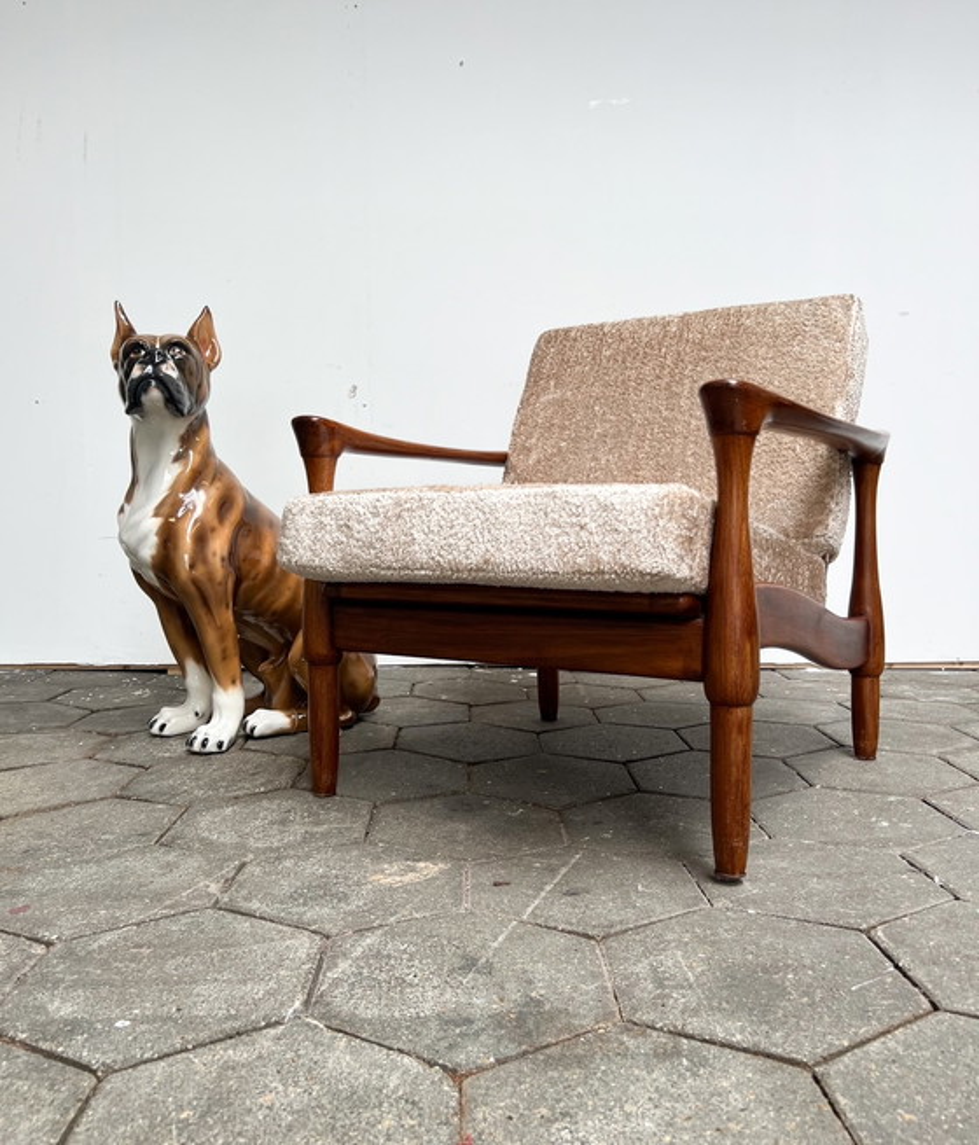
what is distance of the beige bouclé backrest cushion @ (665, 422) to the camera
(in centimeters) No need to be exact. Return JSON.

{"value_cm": 181}

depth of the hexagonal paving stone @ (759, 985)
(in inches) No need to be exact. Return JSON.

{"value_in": 42}

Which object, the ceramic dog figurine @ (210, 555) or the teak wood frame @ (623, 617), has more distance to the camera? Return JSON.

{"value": "ceramic dog figurine"}

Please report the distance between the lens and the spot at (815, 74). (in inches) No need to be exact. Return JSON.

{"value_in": 98}

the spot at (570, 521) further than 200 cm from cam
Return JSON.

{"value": false}

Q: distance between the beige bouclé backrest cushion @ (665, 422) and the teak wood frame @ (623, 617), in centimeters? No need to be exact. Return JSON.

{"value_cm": 63}

